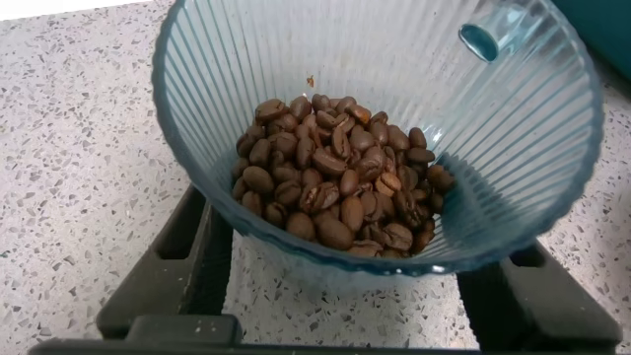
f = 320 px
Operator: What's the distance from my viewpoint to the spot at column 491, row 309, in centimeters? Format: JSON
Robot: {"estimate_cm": 8.2}
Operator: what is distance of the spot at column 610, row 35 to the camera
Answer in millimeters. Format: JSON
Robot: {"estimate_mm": 187}
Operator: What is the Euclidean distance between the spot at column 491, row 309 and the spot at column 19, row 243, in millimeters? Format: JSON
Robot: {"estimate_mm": 191}
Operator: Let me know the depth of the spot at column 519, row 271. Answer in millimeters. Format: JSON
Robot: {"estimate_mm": 77}
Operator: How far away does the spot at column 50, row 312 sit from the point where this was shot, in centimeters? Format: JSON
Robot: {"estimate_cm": 13.3}
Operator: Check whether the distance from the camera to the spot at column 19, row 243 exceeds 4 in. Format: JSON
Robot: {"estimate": true}
